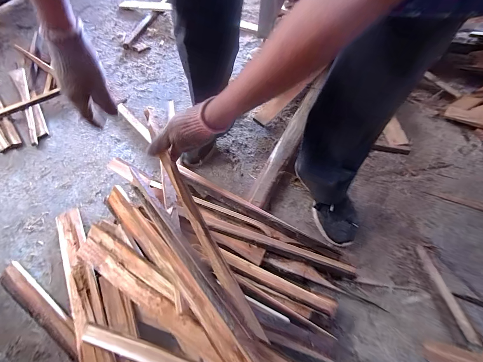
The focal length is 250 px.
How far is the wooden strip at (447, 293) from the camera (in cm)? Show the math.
Edges: (416, 245), (479, 348)
Physical size: about 27.4 cm
Size in pixels = sqrt((479 - 416)^2 + (348 - 245)^2) = 121 px
Distance from the camera = focal length * physical size / size in pixels = 250 * 27.4 / 121 = 56.6 cm
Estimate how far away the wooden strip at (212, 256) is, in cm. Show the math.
Edges: (160, 153), (258, 339)
Physical size: about 37.6 cm
Size in pixels = sqrt((258 - 160)^2 + (339 - 153)^2) = 210 px
Distance from the camera = focal length * physical size / size in pixels = 250 * 37.6 / 210 = 44.8 cm
